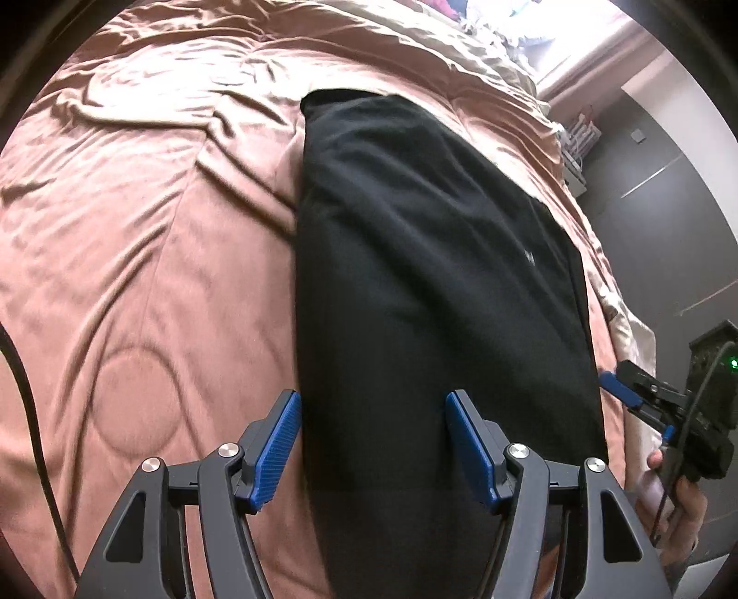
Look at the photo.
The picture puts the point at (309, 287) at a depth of 12cm.
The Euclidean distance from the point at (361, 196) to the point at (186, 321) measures 11cm.
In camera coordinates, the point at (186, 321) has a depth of 12cm.
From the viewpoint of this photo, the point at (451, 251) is 13cm away.
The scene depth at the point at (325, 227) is 12cm.
